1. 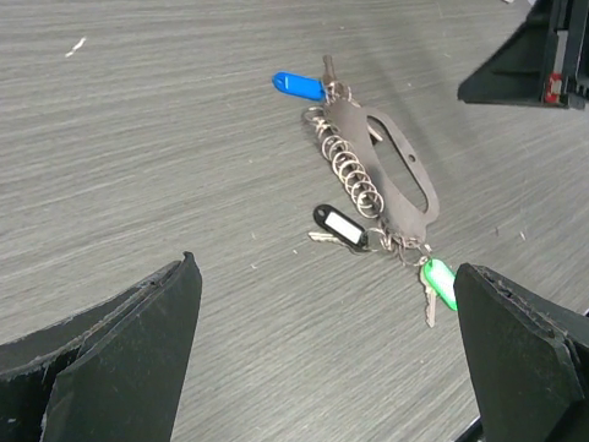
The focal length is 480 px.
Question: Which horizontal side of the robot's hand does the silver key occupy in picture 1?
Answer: right

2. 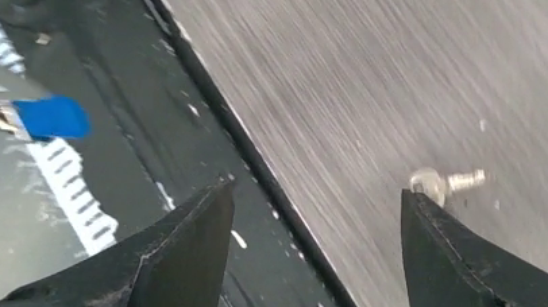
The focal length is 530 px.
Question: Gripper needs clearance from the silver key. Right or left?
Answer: left

